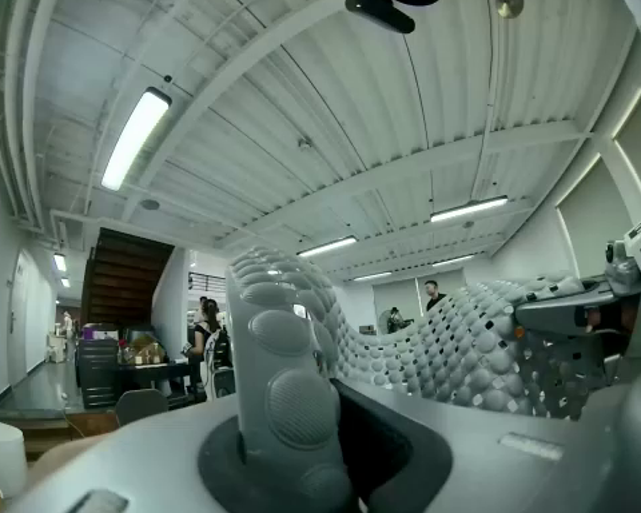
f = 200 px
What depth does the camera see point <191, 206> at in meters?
Roughly 2.18 meters

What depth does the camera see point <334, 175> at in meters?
Roughly 2.27 meters

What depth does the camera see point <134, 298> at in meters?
Roughly 3.00 meters

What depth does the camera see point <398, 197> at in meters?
Roughly 2.76 meters

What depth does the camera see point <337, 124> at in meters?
Roughly 1.62 meters

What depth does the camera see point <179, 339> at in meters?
Roughly 2.58 meters

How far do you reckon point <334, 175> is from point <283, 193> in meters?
Roughly 0.67 meters

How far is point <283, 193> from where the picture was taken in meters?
Roughly 2.48 meters

